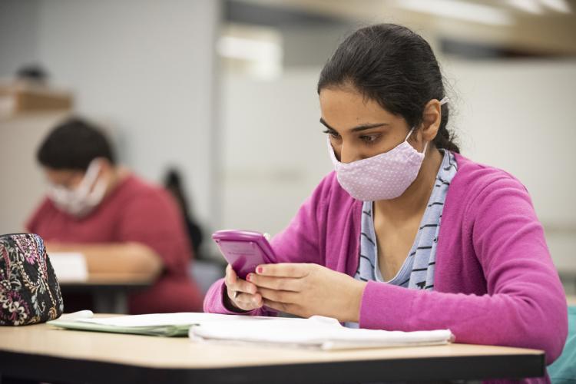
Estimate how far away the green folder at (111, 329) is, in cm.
188.5
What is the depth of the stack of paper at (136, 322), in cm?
193.1
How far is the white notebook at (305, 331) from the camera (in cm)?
180.4
